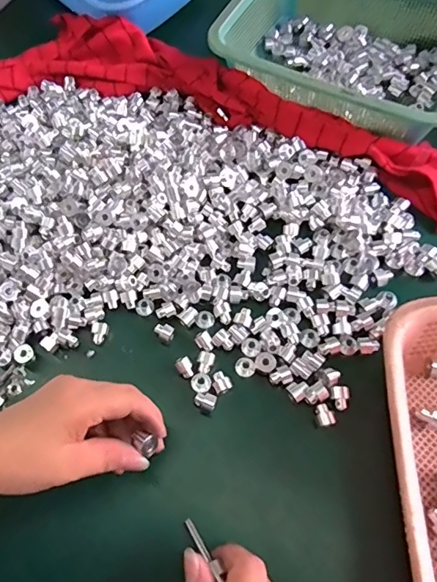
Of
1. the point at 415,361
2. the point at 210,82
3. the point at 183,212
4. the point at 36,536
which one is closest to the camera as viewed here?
the point at 36,536

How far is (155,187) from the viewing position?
1.493ft

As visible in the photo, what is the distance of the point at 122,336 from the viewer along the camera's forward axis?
1.435ft

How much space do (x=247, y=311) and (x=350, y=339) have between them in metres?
0.090

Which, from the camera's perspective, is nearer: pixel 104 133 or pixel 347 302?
pixel 347 302

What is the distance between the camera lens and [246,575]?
0.306m

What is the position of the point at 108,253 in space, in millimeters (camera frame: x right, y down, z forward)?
(-106, -36, 444)

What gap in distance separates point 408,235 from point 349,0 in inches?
12.34

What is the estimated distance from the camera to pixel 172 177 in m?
0.473

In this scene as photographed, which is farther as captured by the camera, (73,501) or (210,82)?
(210,82)

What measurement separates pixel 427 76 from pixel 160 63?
11.85 inches

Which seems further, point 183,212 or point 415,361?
point 183,212

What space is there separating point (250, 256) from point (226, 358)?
10.1 centimetres

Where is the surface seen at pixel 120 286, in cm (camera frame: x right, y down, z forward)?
(-9.2, -0.4, 43.9)

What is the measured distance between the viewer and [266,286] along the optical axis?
17.66 inches

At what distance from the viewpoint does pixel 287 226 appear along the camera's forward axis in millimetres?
472

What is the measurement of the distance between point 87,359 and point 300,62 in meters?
0.420

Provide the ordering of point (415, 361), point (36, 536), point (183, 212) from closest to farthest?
1. point (36, 536)
2. point (415, 361)
3. point (183, 212)

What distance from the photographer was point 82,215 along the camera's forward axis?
44.3 cm

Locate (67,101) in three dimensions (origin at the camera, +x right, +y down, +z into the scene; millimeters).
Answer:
(-181, -227, 545)

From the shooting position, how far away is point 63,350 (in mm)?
425

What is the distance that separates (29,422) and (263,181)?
324mm

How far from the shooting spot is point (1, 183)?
1.476ft
